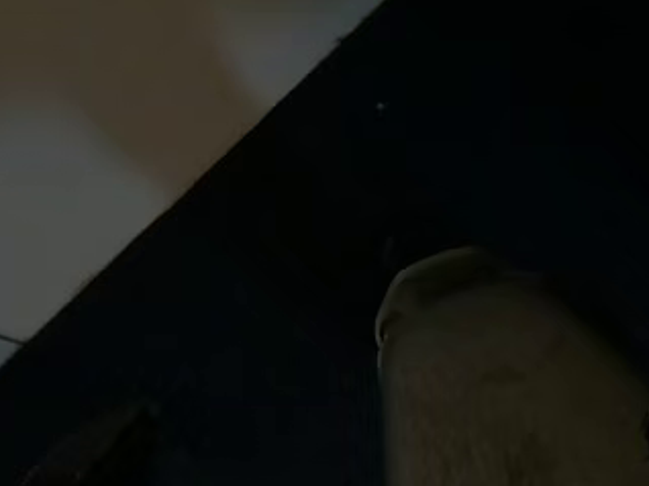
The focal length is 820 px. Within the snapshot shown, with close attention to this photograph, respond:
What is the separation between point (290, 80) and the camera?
0.633 meters

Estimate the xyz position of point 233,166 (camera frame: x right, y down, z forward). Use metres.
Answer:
(-0.071, -0.059, 0.659)

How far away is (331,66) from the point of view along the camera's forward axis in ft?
2.094

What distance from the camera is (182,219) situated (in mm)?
670

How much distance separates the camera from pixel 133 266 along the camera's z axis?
0.678 m

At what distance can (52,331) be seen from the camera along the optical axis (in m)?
0.686

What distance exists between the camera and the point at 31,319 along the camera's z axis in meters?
0.666

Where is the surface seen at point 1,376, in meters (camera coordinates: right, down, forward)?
(-0.273, 0.113, 0.692)

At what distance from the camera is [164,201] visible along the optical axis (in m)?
0.647

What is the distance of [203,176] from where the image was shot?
65.7 centimetres

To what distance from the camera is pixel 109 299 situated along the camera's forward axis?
2.235 ft
